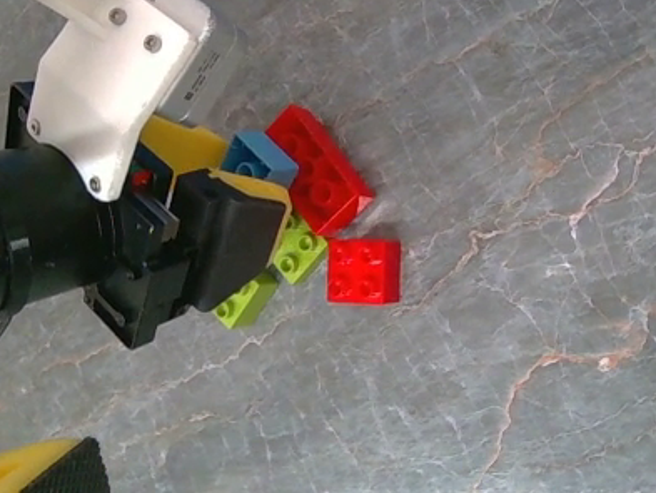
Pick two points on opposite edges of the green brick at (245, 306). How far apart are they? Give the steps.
Physical size ≈ 3.5 cm
Opposite edges: (224, 322), (276, 283)
Size in pixels = √((276 - 224)² + (322 - 283)²) = 65 px
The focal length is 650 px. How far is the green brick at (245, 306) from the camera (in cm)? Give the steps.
Distance = focal length · physical size / size in pixels = 650 · 3.5 / 65 = 35.0 cm
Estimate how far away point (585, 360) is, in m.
0.293
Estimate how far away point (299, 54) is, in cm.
36.4
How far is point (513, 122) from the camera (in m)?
0.312
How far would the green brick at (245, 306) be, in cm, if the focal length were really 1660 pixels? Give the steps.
Distance = focal length · physical size / size in pixels = 1660 · 3.5 / 65 = 89.4 cm
